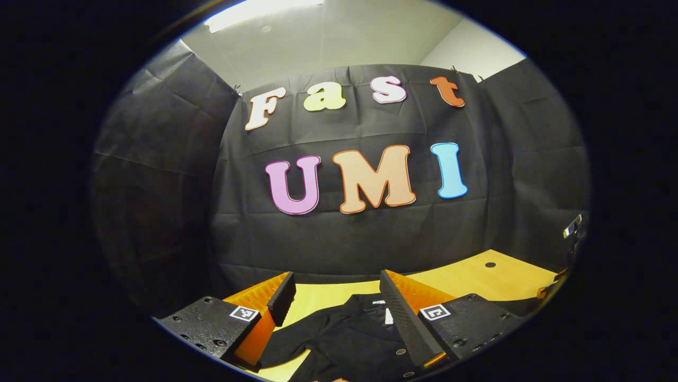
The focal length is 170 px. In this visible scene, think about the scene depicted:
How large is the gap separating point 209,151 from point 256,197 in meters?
0.422

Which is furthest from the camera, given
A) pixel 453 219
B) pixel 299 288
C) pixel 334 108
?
pixel 334 108

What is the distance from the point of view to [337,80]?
769 mm

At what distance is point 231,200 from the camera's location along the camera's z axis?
788 millimetres

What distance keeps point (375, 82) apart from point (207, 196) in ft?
3.843

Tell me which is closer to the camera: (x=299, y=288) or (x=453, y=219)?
(x=299, y=288)

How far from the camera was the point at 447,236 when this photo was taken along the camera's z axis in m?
0.636

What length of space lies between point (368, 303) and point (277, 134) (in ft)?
3.027

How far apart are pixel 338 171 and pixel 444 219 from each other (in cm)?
53.6

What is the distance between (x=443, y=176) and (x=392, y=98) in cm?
50.8

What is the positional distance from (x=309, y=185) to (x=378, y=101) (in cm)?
59.0

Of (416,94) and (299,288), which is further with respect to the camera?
(416,94)

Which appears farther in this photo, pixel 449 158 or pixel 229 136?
pixel 229 136

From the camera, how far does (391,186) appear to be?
2.223 feet

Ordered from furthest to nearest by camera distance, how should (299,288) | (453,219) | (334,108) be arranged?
(334,108), (453,219), (299,288)

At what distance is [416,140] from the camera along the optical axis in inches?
26.73

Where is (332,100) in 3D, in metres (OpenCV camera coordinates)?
(-0.036, -0.552, 0.760)

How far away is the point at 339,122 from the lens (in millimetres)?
748

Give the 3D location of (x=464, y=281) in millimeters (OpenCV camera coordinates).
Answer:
(440, 353, 380)

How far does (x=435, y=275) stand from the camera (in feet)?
1.622

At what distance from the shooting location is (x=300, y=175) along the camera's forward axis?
75.0cm

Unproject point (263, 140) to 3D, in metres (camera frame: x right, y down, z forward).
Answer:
(-0.411, -0.321, 0.806)

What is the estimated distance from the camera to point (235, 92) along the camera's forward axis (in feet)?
2.627
